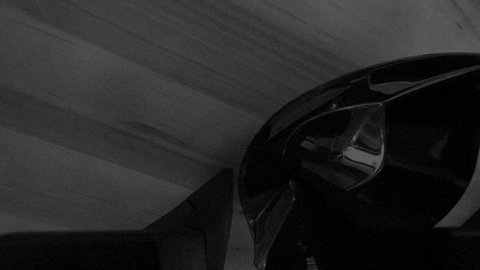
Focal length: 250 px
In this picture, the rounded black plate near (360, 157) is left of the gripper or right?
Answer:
I'd say right.
